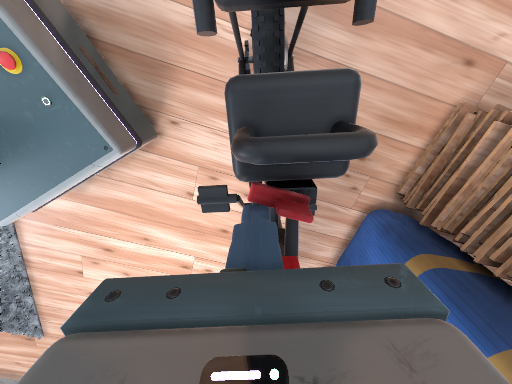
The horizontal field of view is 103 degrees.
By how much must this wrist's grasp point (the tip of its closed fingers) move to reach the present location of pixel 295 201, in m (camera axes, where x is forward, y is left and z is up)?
(-0.011, -0.029, 0.012)

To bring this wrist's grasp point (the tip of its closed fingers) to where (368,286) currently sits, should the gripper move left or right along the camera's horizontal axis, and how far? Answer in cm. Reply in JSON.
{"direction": "right", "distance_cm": 3.5}

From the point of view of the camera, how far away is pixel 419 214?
2.975 ft

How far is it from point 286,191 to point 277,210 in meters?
0.020

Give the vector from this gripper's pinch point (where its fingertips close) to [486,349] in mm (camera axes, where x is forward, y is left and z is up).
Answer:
(238, -455, -292)

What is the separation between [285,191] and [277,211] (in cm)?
2.0

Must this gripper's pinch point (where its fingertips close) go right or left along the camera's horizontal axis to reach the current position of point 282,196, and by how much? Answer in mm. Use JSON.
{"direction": "right", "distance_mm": 19}

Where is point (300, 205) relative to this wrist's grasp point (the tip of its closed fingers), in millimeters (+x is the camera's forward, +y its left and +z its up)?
(-15, -32, 9)

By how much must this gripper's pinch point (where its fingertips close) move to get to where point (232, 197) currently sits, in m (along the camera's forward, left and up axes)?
(0.320, 0.056, 0.006)

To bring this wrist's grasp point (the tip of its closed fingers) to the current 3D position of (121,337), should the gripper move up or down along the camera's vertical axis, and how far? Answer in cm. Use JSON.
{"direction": "down", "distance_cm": 2.0}

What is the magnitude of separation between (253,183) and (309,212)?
0.044m

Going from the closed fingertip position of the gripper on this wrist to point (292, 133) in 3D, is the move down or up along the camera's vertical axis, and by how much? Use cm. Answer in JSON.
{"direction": "up", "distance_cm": 5.8}

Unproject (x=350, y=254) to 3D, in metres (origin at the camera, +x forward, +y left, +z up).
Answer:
(0.883, -0.411, -0.272)

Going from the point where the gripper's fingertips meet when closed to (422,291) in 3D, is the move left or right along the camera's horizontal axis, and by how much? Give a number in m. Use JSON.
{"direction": "right", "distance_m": 0.049}

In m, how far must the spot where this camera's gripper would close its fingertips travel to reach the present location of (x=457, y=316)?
0.603

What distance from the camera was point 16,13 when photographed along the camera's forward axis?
16.69 inches

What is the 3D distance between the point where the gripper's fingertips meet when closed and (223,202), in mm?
334

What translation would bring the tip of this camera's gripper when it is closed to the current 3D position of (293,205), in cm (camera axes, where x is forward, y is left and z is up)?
(-1.9, -2.6, 0.9)

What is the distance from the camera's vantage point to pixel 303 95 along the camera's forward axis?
0.128 meters

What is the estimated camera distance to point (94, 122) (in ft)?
1.631
